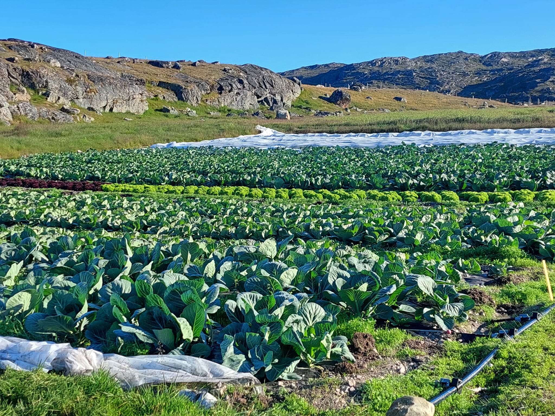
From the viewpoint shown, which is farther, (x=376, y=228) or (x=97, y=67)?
(x=97, y=67)

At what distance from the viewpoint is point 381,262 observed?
5.58 m

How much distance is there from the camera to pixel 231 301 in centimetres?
418

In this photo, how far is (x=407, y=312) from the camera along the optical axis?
16.4 ft

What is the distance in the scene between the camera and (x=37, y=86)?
203ft

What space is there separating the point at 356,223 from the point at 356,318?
13.4ft

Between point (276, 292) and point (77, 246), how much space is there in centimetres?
403

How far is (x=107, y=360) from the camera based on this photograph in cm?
335

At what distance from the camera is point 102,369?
10.5ft

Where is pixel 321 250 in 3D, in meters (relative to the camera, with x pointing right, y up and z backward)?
(0.64, -0.61, -6.41)

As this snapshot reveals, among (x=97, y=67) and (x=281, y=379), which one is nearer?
(x=281, y=379)

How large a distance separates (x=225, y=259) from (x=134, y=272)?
3.88 ft

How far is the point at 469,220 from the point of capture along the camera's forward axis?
30.0ft

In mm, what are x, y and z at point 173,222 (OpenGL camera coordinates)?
(-2299, -326, -9727)

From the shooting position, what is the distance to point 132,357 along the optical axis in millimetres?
3416

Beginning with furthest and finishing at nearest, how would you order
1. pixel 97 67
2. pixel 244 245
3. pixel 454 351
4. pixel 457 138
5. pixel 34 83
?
1. pixel 97 67
2. pixel 34 83
3. pixel 457 138
4. pixel 244 245
5. pixel 454 351

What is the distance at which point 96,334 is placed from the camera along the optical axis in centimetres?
405

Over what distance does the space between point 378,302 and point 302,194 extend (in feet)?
33.9

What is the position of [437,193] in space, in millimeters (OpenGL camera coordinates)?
(4961, 442, -13688)

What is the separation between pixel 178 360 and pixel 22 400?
3.40 feet

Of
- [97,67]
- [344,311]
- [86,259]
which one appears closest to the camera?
[344,311]

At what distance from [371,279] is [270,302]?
1.29 metres

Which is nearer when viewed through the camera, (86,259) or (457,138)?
(86,259)
